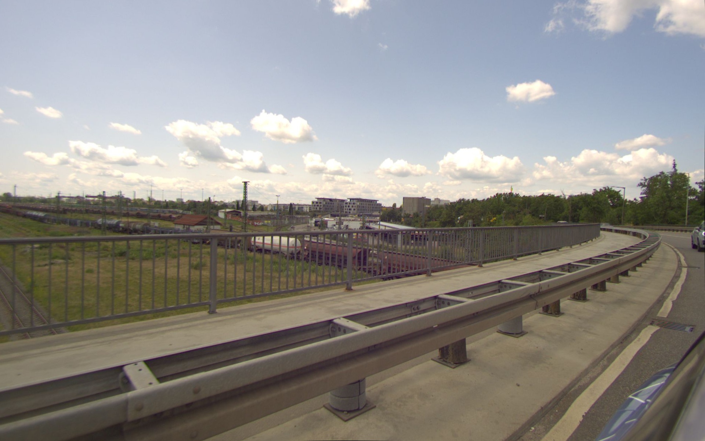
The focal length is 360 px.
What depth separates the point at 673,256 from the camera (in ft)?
46.4

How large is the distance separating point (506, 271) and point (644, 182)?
3052 inches

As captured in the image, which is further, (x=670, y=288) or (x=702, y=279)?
(x=702, y=279)

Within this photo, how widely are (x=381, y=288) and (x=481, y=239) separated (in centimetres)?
3738

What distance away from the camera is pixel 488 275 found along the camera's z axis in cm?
801

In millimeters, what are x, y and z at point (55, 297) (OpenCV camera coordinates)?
(-30329, 8073, 37793)

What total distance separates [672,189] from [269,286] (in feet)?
219

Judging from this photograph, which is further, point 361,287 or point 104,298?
point 361,287

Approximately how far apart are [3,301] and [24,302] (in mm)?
2022

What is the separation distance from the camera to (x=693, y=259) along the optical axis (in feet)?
45.2

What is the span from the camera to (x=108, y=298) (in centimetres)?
3691

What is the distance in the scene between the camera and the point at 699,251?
17.7m

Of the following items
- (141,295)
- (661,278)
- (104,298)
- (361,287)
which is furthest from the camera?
(361,287)

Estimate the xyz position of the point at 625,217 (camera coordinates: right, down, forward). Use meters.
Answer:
(58.72, 0.16, 77.01)

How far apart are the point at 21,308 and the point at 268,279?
25136 mm

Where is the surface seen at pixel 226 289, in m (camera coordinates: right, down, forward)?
(-14.15, 8.24, 42.65)

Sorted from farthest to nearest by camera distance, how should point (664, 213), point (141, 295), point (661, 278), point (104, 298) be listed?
point (664, 213)
point (141, 295)
point (104, 298)
point (661, 278)

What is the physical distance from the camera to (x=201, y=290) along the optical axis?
41.6 m

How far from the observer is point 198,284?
150 ft

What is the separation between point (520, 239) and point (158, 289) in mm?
41842

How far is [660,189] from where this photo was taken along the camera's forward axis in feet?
206

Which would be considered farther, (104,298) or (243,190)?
(243,190)

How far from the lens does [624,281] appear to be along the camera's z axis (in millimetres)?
7927
